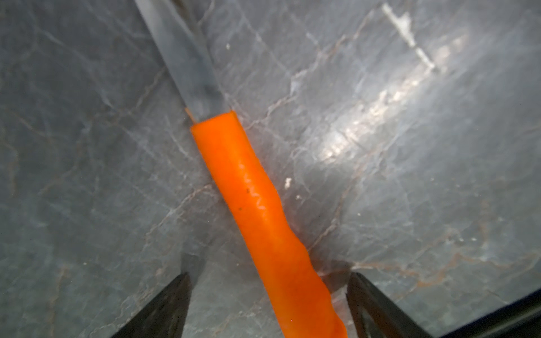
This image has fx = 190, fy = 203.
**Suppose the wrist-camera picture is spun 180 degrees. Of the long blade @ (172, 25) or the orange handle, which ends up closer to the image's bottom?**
the long blade

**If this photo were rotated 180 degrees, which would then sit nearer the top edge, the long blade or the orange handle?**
the orange handle

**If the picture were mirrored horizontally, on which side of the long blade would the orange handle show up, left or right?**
left

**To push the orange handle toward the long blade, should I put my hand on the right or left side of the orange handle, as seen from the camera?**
right

